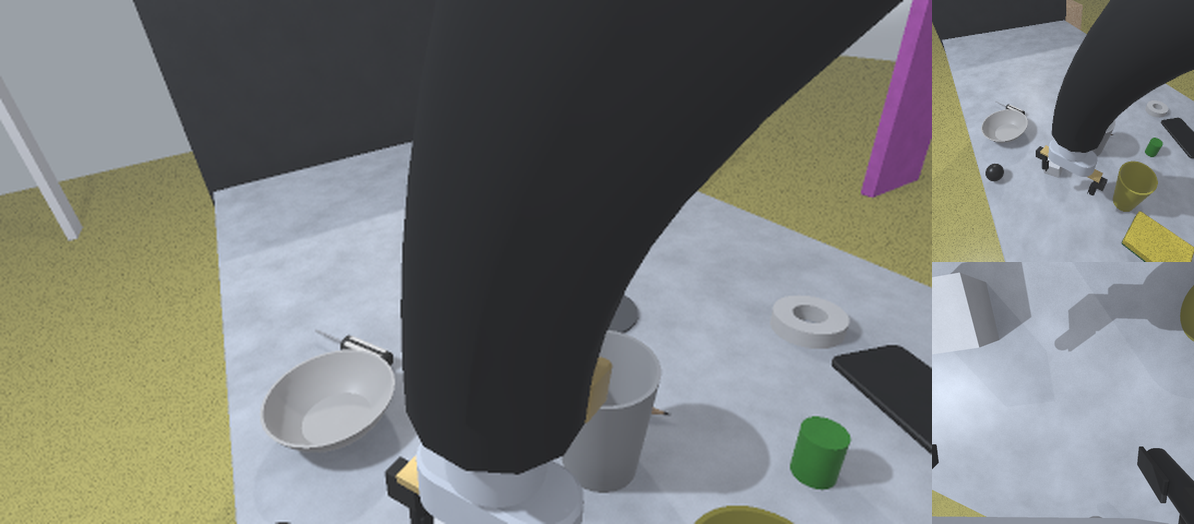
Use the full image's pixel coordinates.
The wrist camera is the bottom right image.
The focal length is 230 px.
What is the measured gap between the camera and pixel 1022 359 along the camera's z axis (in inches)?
7.10

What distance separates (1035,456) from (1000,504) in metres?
0.071

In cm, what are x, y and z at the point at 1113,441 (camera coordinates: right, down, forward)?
(4.5, 4.4, 20.3)

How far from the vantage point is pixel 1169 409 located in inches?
7.50

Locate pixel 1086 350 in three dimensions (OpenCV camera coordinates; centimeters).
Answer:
(1.8, -3.3, 17.6)

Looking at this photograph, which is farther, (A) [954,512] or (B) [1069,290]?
(A) [954,512]

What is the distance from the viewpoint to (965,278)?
12.9 centimetres

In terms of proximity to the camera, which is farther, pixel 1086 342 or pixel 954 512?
pixel 954 512

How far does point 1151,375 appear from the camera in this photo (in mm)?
181

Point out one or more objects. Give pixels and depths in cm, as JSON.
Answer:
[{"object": "cube", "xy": [946, 313], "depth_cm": 13.1}]

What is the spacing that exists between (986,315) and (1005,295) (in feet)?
0.077

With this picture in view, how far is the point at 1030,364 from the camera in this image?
0.596ft

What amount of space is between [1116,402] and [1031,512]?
14.6 cm

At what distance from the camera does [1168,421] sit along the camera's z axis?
0.637ft

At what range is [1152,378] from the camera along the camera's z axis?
0.598 ft

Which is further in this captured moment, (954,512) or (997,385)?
(954,512)

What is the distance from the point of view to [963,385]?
0.189 m

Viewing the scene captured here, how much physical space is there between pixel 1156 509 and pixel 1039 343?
198mm
